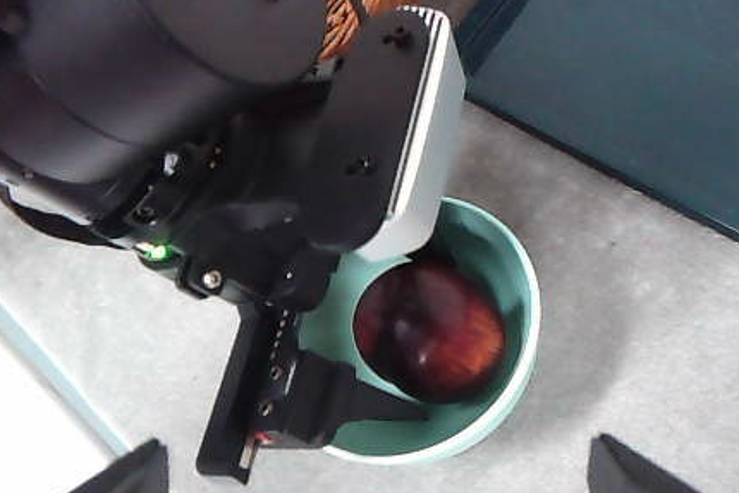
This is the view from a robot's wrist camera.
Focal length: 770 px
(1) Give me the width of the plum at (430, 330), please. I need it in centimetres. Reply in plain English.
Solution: The plum at (430, 330) measures 6.2 cm across.
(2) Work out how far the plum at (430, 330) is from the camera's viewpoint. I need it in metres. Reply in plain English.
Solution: The camera sees the plum at (430, 330) at a depth of 0.306 m.
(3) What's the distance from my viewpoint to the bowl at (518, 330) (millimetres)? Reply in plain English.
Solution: The bowl at (518, 330) lies at roughly 318 mm from the camera.
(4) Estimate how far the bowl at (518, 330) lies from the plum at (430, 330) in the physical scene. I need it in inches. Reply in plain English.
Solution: A straight line from the plum at (430, 330) to the bowl at (518, 330) would be 1.5 in long.
